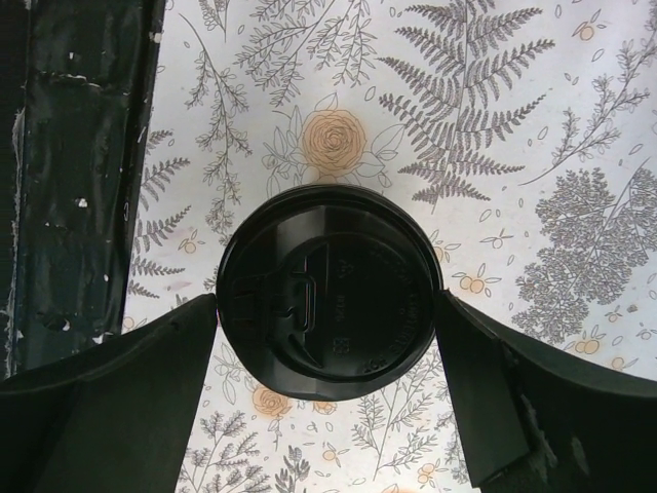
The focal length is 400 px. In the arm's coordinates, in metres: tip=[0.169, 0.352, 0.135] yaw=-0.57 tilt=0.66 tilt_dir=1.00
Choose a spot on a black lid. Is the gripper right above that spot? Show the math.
Black lid: at (330, 279)
Going straight down, the gripper lands at: (325, 302)
Error right in the image ~ 0.001 m
Error up in the image ~ 0.009 m
Image right, in the arm's axes = (cos(yaw), sin(yaw)) = (cos(-0.57), sin(-0.57)) = (0.842, -0.540)
Image up, in the arm's axes = (-sin(yaw), cos(yaw)) = (0.540, 0.842)
Move = error right * image right + error up * image up = 0.001 * (0.842, -0.540) + 0.009 * (0.540, 0.842) = (0.006, 0.007) m
Goal = tip + move = (0.169, 0.352) + (0.006, 0.007) = (0.175, 0.359) m
Distance to move = sqrt(0.006**2 + 0.007**2) = 0.009 m
Lined up (within 0.02 m)? 0.009 < 0.02, so yes
